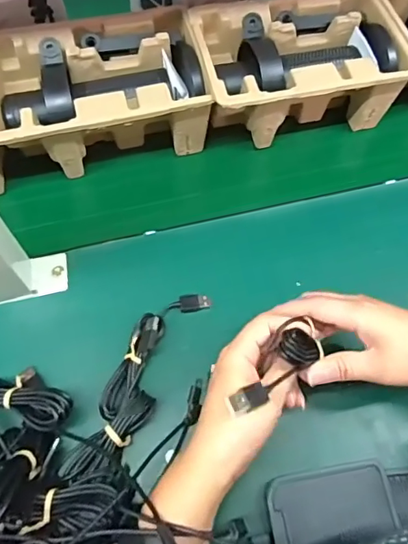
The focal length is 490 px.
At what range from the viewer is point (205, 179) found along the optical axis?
0.594 metres

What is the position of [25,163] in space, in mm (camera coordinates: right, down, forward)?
(-204, -128, 550)

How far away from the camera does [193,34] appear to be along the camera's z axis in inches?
19.22

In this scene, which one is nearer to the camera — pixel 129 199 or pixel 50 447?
pixel 50 447

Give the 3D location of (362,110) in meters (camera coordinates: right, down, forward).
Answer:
(0.186, -0.192, 0.543)

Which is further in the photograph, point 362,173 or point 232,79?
point 362,173

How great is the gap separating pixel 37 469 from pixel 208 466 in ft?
0.473

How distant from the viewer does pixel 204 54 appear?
47.7cm

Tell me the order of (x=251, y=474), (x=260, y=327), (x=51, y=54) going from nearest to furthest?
(x=260, y=327) < (x=251, y=474) < (x=51, y=54)

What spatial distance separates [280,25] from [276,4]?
0.034 m

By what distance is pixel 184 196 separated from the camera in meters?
0.602

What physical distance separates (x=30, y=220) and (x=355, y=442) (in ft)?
1.291

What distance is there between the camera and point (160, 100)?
1.515ft

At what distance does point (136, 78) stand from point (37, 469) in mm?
366

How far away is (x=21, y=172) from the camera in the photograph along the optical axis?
0.550 meters

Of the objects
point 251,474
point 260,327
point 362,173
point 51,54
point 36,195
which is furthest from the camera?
point 362,173

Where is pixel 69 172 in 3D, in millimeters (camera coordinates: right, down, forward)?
(-148, -114, 532)

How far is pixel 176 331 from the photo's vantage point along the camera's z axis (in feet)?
2.124

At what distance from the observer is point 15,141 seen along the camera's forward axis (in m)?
0.446

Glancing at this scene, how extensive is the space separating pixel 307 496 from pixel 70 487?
7.21 inches

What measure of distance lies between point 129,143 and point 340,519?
0.407 meters

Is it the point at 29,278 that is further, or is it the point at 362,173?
the point at 362,173

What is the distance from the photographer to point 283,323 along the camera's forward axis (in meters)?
0.395
